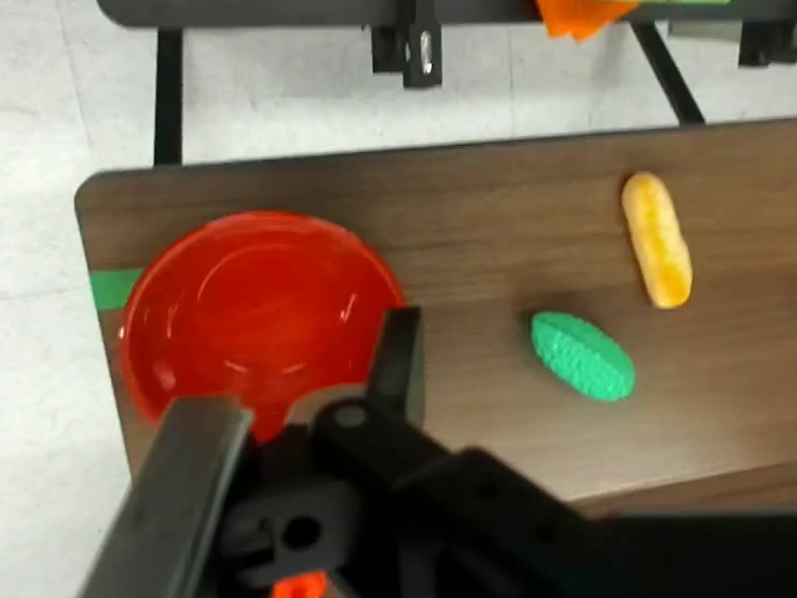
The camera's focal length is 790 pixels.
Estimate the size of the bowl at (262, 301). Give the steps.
Actual size: about 15.3 cm
Edges: (132, 396), (370, 249)
Size in pixels = sqrt((370 - 132)^2 + (396 - 249)^2) = 280 px
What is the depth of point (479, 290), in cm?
52.4
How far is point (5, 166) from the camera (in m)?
1.05
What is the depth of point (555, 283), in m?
0.54
